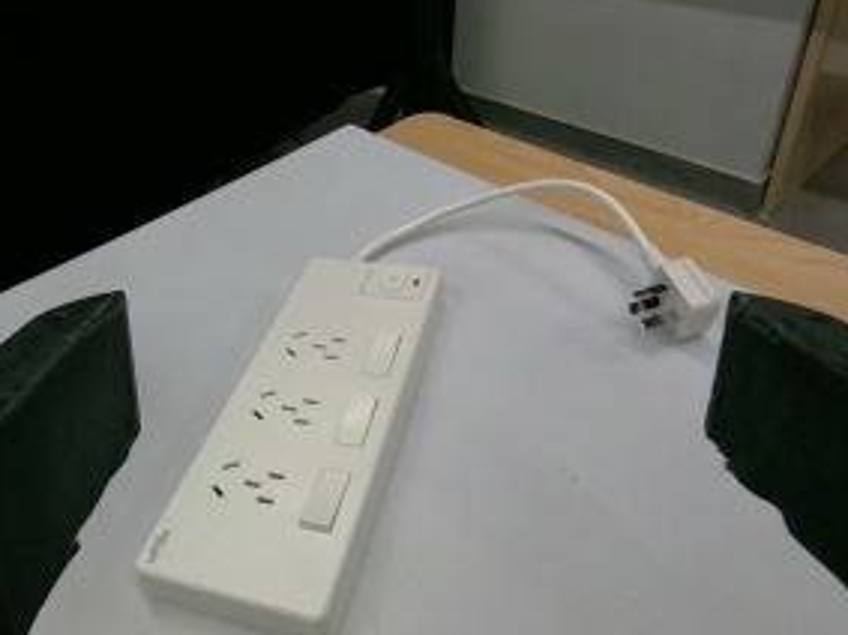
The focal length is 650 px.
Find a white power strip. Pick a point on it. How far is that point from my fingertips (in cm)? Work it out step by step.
Where the fingertips would meet: at (413, 313), depth ~ 11.2 cm
White power strip: at (250, 555), depth ~ 26.4 cm
Forward = object depth - fingertip depth = 26.4 - 11.2 = 15.2 cm
Right of the fingertips ~ -5.4 cm
Down from the fingertips ~ 10.8 cm
Total distance = sqrt(forward**2 + right**2 + down**2) = sqrt(15.2**2 + (-5.4)**2 + 10.8**2) = 19.4 cm
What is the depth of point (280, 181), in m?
0.55
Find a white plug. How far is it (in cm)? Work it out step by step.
Pixel: (678, 301)
Edges: (645, 328), (705, 278)
Span in the image = sqrt((705 - 645)**2 + (328 - 278)**2) = 78 px
Physical span ~ 3.9 cm
Distance from the camera = focal length * physical span / span in the image = 650 * 3.9 / 78 = 32.5 cm
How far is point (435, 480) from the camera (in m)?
0.31
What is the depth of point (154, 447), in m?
0.34
